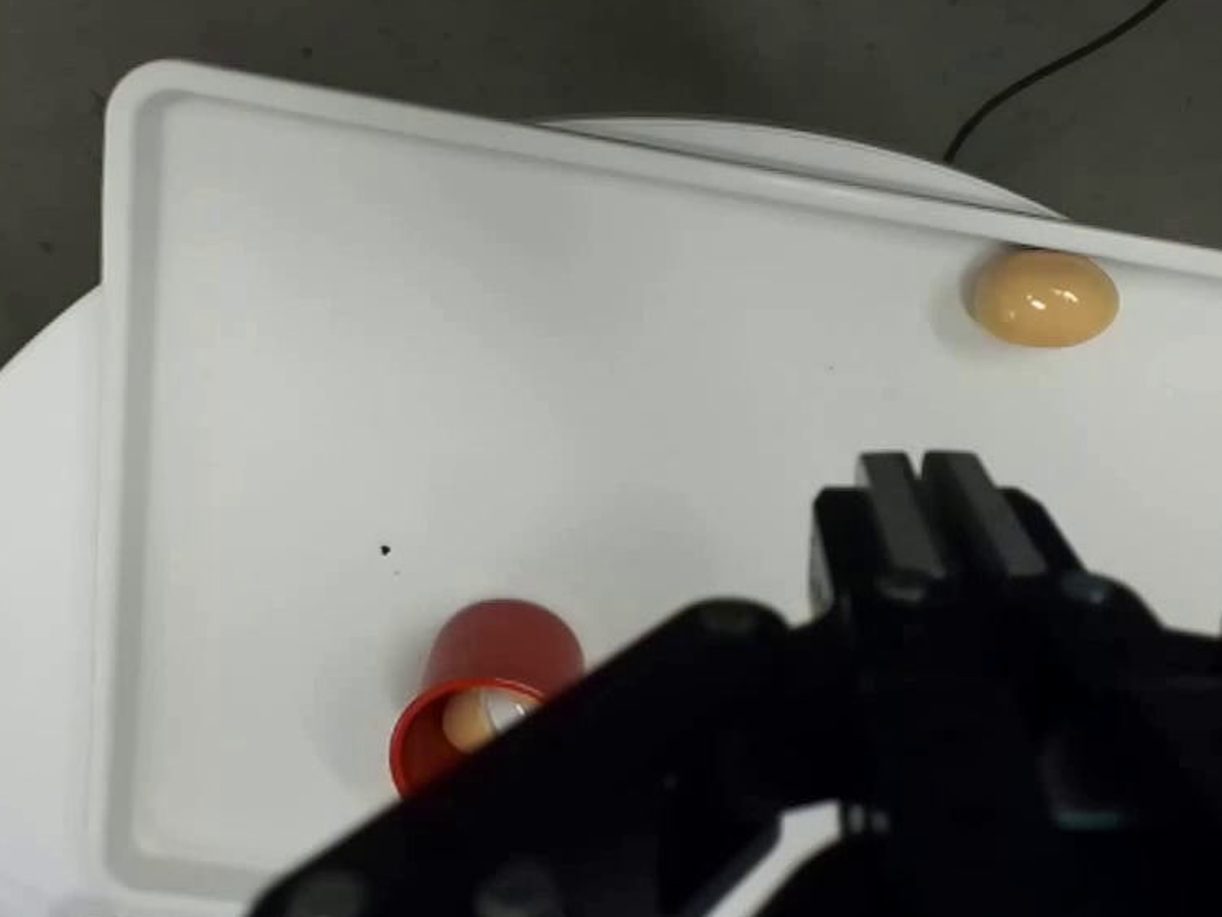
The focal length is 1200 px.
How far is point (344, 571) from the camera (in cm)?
64.1
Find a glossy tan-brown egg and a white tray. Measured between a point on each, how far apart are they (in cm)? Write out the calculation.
Glossy tan-brown egg: pixel (1047, 291), depth ≈ 54.5 cm
White tray: pixel (514, 354), depth ≈ 59.5 cm
Offset across the image ≈ 24.9 cm
Depth offset = 59.5 - 54.5 = 5.0 cm
Total distance = √(offset across the image² + depth offset²) = √(24.9² + 5.0²) = 25.4 cm
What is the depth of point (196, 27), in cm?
134.4
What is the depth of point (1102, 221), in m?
1.399
